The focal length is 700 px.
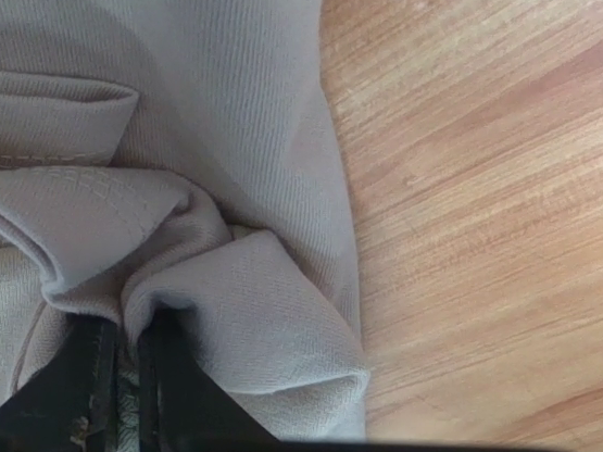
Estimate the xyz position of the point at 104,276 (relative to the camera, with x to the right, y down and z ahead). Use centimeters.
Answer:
(-3.7, 0.9, 12.7)

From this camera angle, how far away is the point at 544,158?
0.14 metres

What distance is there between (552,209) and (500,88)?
0.03m

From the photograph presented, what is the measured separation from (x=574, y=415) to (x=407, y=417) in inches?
1.61

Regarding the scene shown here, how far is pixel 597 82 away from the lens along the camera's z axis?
132mm

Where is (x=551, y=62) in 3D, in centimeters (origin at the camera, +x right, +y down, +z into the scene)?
(4.0, -2.7, 12.9)

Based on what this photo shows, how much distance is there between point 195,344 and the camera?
0.13 meters

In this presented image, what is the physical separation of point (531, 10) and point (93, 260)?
8.2 cm

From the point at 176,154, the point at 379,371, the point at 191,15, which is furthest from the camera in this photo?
the point at 379,371

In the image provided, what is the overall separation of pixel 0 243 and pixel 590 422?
159 millimetres

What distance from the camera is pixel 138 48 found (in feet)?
0.38

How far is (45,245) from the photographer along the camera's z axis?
0.12 m

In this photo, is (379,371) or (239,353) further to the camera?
(379,371)

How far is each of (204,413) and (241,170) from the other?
2.18 inches

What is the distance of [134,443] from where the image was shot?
0.10 metres

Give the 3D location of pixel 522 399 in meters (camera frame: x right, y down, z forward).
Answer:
(0.055, 0.045, 0.197)

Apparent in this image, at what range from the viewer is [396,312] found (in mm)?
172

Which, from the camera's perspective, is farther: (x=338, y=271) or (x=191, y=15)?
(x=338, y=271)

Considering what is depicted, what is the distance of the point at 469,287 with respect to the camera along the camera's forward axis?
166 mm

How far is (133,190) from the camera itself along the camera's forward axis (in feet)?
0.41

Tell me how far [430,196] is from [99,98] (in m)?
0.07

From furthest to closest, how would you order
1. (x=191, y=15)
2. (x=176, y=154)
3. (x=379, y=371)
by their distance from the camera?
(x=379, y=371) → (x=176, y=154) → (x=191, y=15)
